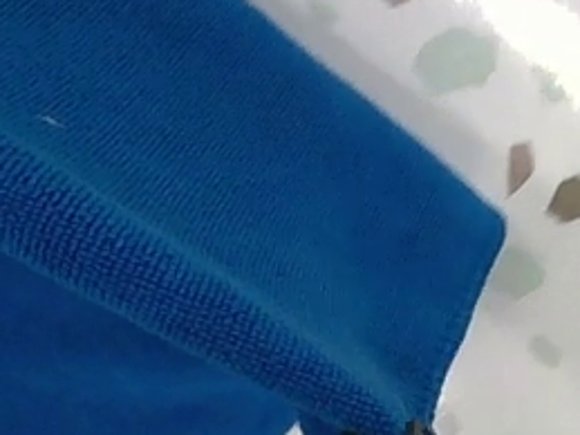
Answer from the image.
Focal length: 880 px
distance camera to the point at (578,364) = 244mm
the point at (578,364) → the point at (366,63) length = 104mm
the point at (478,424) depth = 251mm
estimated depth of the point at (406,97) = 227mm
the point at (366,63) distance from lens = 225mm
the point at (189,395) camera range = 245mm
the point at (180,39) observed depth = 202mm
